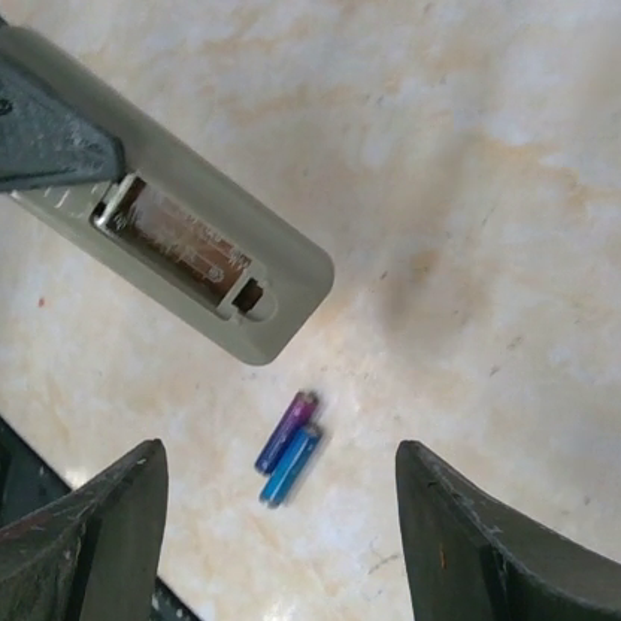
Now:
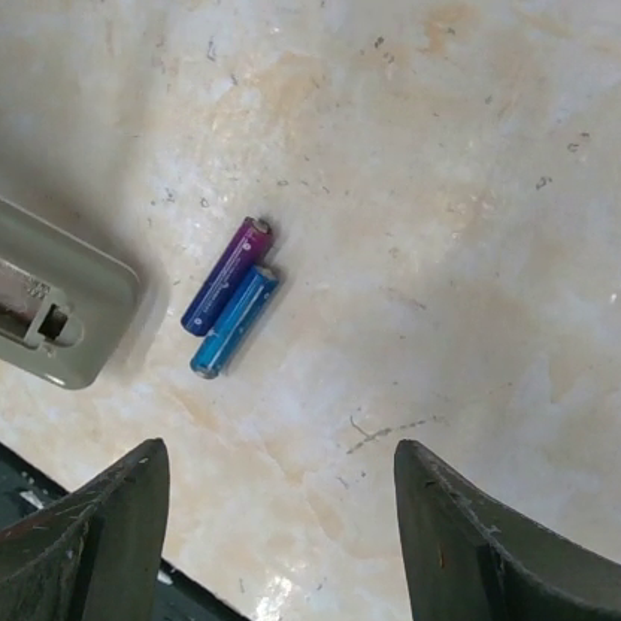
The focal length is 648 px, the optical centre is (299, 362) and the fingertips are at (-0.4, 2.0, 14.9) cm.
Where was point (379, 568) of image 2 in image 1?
out of view
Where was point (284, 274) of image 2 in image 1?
[325, 432]
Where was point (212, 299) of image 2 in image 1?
[275, 448]
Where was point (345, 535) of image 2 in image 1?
out of view
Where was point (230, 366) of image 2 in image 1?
[288, 499]
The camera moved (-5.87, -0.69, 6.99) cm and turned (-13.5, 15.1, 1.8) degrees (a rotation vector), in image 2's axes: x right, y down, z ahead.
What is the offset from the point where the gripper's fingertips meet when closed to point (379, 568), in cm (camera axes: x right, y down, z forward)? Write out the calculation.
Match in image 1: out of view, so can't triangulate
Depth ≈ 21.8 cm
Right of the camera = (x - centre x) × depth / focal length = (379 - 299) × 21.8 / 648 = 2.7 cm
Down from the camera = (y - centre y) × depth / focal length = (568 - 362) × 21.8 / 648 = 6.9 cm
From the fingertips = (right, down, depth) - fingertips = (2.7, 6.9, 21.8) - (-0.4, 2.0, 14.9) = (3.1, 4.9, 6.9) cm
Between the fingers? no
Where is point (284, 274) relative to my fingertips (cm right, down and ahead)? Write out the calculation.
Match in image 1: (325, 432)
Lens distortion: small
Corrected for the turn = (325, 432) rotated by (13.5, -15.1, -1.8) degrees = (151, 279)
Parallax in x = 151 - 284 = -133 px
Pixels from centre = 151 - 299 = -148 px
Depth = (focal length × move right - pixels from centre × move ahead) / parallax = (648 × (-5.87) - (-148) × 6.99) / (-133) = (-3803.76 - (-1034.52)) / (-133) = -2769.24 / (-133) = 20.8 cm
Right of the camera = (x - centre x) × depth / focal length = (284 - 299) × 20.8 / 648 = -0.5 cm
Down from the camera = (y - centre y) × depth / focal length = (274 - 362) × 20.8 / 648 = -2.8 cm
From the fingertips = (right, down, depth) - fingertips = (-0.5, -2.8, 20.8) - (-0.4, 2.0, 14.9) = (-0.1, -4.8, 5.9) cm
Between the fingers? no
